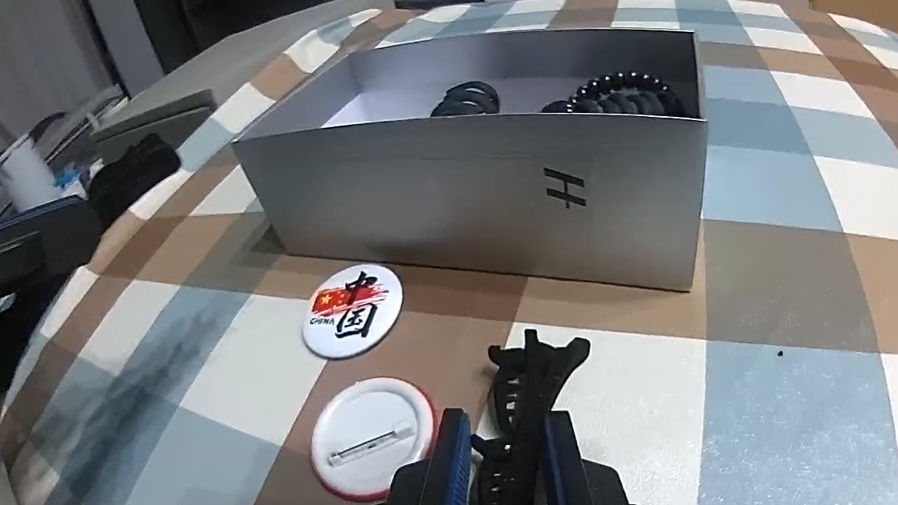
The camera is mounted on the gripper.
### How wide must the gripper open to fit around the round badge at pixel column 354, row 309?
a: 1.4 centimetres b: 2.1 centimetres c: 4.2 centimetres d: 2.9 centimetres
c: 4.2 centimetres

### What depth would a depth sensor at the camera report for the round badge at pixel column 354, row 309?
a: 17.1 centimetres b: 10.3 centimetres c: 28.6 centimetres
a: 17.1 centimetres

### How far is the grey box at pixel column 350, row 165 from where the picture was taken?
a: 11.3 centimetres b: 32.4 centimetres c: 16.1 centimetres d: 22.8 centimetres
c: 16.1 centimetres

